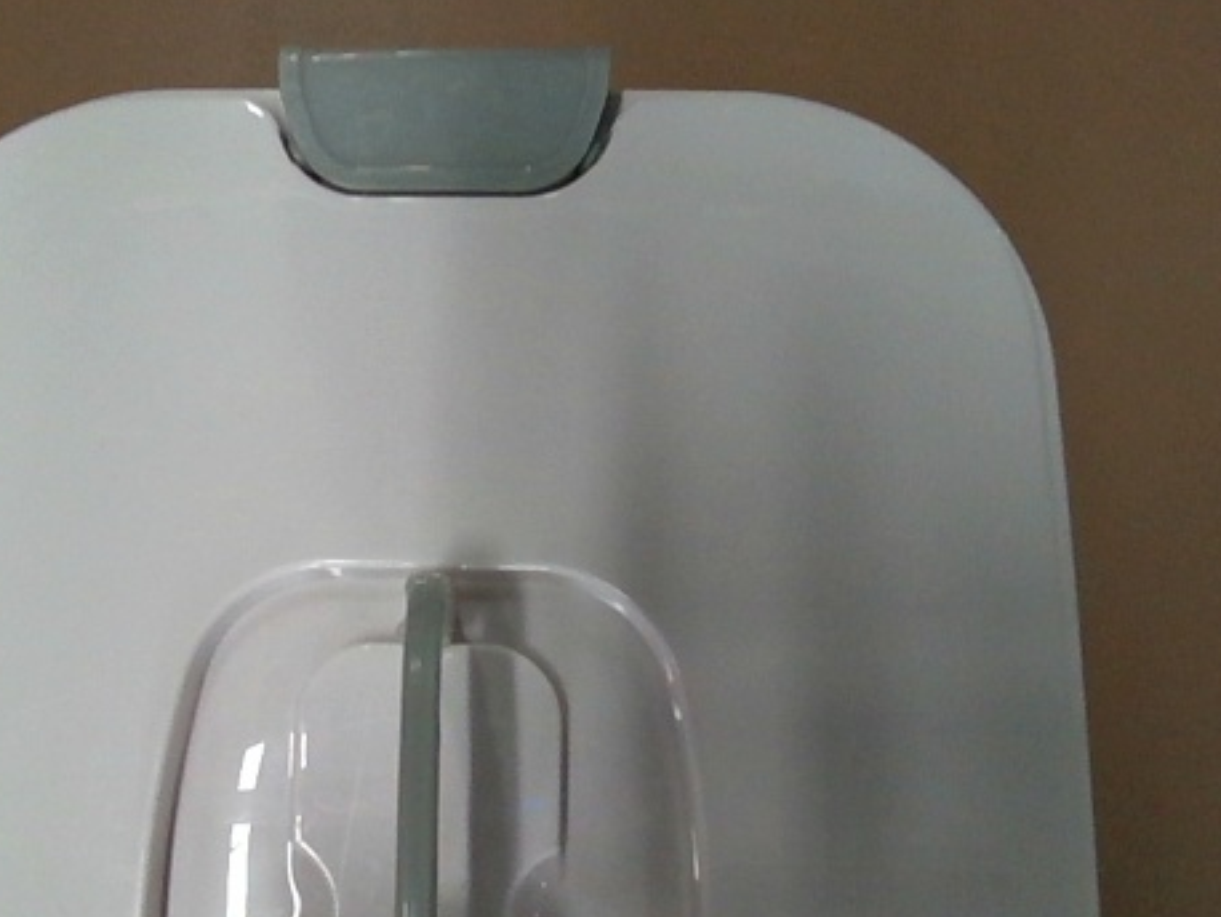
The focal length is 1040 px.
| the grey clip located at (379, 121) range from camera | 20.3 cm. |
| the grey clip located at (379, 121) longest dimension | 6.3 cm. |
